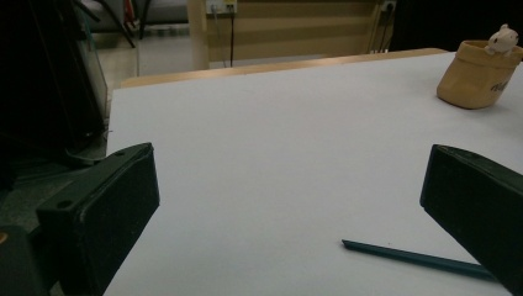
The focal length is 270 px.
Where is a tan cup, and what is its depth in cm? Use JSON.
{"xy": [480, 70], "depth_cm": 34.4}
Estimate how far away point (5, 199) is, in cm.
110.6
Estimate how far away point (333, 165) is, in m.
0.26
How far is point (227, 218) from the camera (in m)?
0.20
